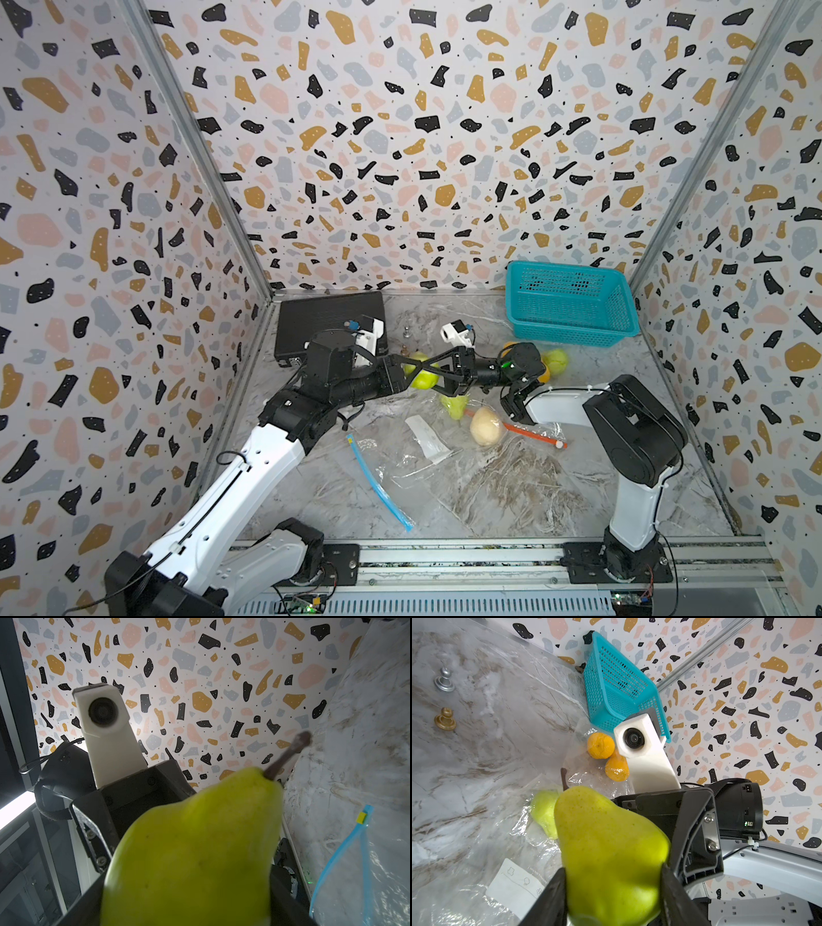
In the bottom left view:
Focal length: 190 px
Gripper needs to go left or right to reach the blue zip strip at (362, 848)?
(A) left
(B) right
B
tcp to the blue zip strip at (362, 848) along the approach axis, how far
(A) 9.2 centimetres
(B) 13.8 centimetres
B
